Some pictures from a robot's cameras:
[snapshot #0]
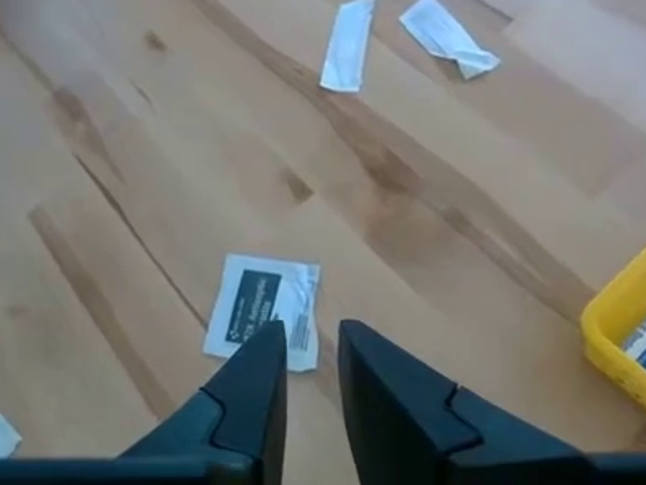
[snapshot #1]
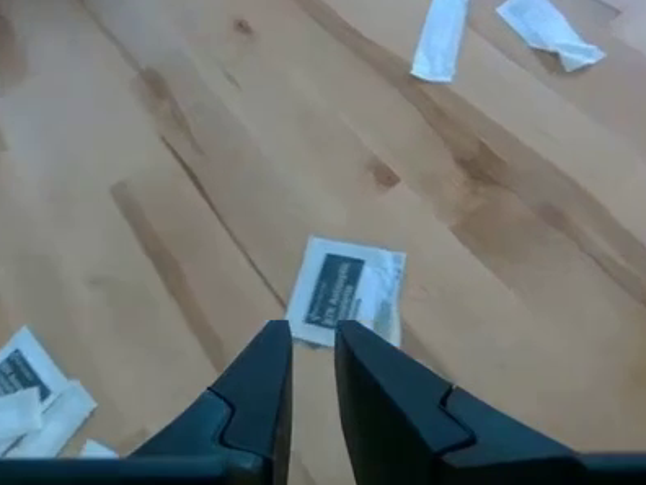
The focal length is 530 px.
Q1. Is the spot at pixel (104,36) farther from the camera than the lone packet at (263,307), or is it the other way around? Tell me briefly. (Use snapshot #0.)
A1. The spot at pixel (104,36), I'd say.

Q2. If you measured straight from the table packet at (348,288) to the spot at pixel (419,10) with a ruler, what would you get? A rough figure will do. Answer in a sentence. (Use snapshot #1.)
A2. The distance is about 172 mm.

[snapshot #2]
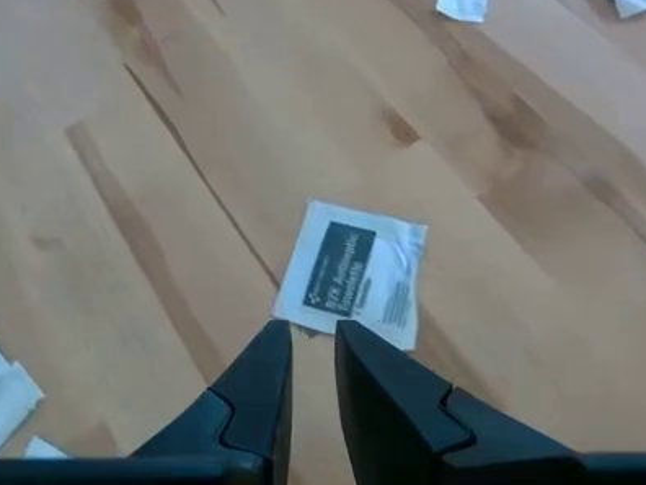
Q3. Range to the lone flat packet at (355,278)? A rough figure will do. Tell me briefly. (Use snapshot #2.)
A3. About 212 mm from the camera.

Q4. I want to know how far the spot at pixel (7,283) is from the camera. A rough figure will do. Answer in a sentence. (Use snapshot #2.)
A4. I'd estimate 227 mm.

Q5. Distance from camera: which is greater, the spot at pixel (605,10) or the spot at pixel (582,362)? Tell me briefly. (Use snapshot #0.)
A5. The spot at pixel (605,10), by depth.

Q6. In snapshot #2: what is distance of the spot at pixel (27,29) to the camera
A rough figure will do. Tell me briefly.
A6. 276 mm, roughly.

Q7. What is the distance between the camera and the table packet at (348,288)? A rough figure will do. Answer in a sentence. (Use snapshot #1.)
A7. The depth is 256 mm.

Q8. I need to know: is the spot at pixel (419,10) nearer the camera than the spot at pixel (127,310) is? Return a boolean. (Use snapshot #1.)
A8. false

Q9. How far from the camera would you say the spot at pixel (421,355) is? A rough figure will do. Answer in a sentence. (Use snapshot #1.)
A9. The spot at pixel (421,355) sits about 239 mm away.

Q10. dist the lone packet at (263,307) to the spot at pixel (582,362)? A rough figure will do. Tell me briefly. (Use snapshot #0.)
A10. About 140 mm.

